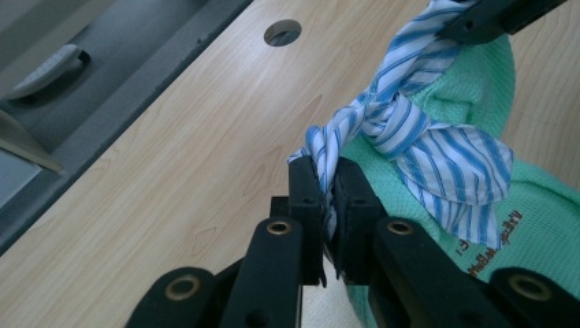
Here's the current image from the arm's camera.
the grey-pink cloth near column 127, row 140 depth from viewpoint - not found
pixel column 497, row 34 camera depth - 115 millimeters
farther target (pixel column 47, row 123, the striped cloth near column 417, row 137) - pixel column 47, row 123
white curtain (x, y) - not in view
